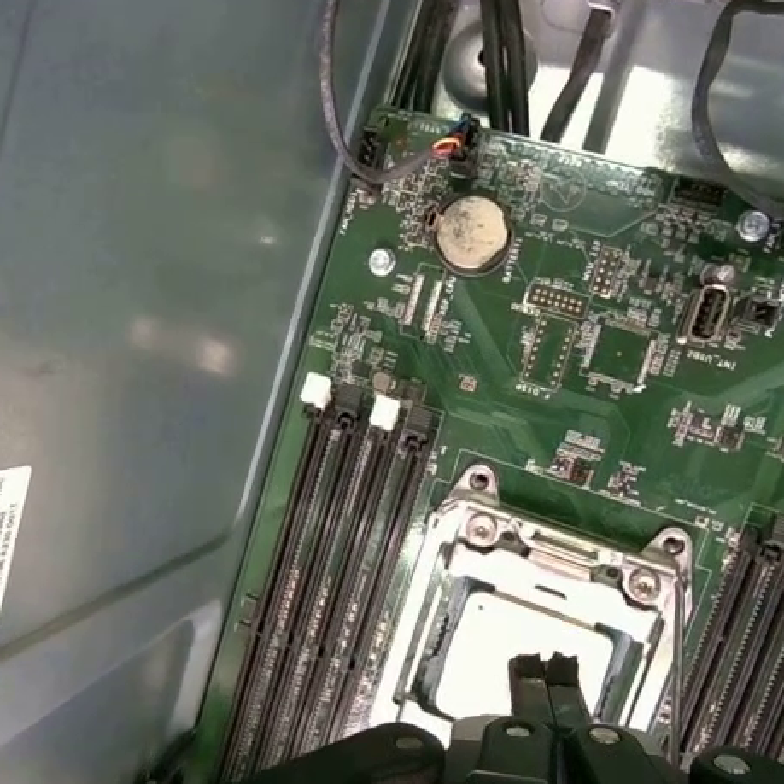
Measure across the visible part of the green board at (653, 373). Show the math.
Real size: about 9.7 cm
Edges: (597, 535), (718, 190)
Size in pixels = sqrt((718 - 597)^2 + (535 - 190)^2) = 366 px
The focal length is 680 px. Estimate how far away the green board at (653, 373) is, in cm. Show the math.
Depth = focal length * real size / size in pixels = 680 * 9.7 / 366 = 18.0 cm
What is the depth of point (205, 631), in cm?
21.3
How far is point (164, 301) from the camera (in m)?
0.13
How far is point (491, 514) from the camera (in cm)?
19.1
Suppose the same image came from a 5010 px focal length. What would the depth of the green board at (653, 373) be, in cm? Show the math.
Depth = focal length * real size / size in pixels = 5010 * 9.7 / 366 = 132.8 cm
